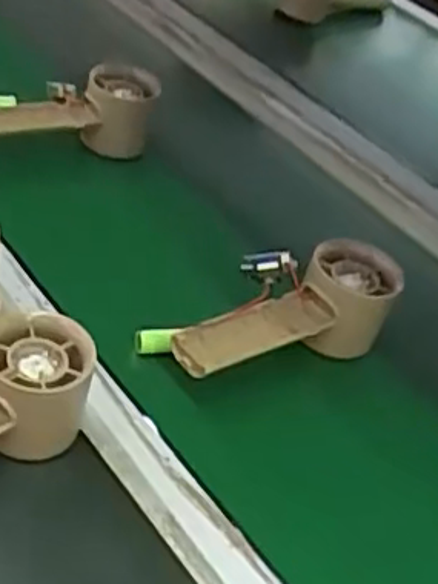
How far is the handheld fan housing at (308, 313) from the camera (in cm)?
53.7
